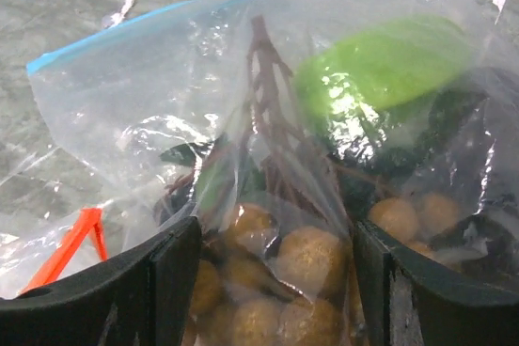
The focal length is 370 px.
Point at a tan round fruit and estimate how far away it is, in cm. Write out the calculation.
Pixel: (312, 256)
Edges: (279, 249), (345, 274)
Size in the image = sqrt((345 - 279)**2 + (274 - 249)**2) = 71 px
Actual size ~ 2.6 cm
Depth = focal length * actual size / size in the image = 370 * 2.6 / 71 = 13.5 cm
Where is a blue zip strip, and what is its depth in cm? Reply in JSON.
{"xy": [34, 66], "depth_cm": 23.2}
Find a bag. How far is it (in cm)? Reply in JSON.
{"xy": [307, 103], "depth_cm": 17.4}
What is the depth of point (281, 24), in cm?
21.9
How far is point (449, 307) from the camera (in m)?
0.063
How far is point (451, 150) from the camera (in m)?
0.182
